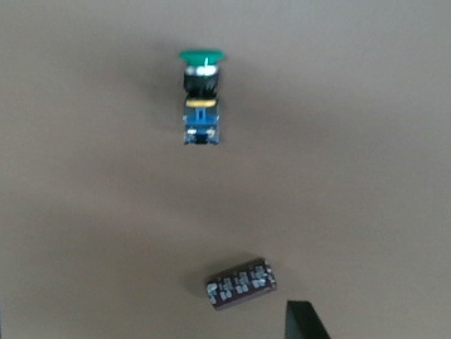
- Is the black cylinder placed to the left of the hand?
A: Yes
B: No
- B: No
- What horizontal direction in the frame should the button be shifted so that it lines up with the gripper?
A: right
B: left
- B: left
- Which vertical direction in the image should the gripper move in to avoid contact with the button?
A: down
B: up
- A: down
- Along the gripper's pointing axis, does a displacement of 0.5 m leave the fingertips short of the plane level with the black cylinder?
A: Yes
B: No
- B: No
